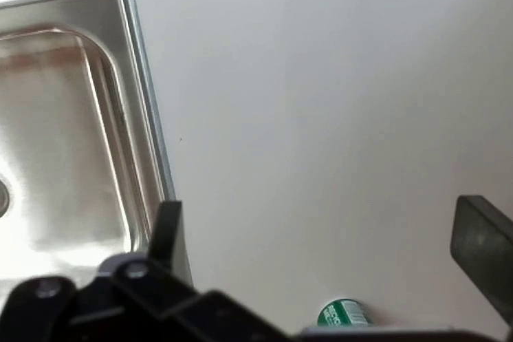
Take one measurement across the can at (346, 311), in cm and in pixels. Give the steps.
Actual size: about 4.8 cm
Edge pixels: (320, 312), (365, 311)
Size in the image = sqrt((365 - 320)^2 + (312 - 311)^2) = 45 px
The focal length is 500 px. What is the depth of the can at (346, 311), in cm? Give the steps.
Distance from the camera = focal length * actual size / size in the image = 500 * 4.8 / 45 = 53.3 cm
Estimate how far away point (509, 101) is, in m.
0.499
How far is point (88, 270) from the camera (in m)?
0.599
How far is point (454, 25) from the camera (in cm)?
47.0
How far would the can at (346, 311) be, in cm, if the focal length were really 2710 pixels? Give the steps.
Distance from the camera = focal length * actual size / size in the image = 2710 * 4.8 / 45 = 289.1 cm
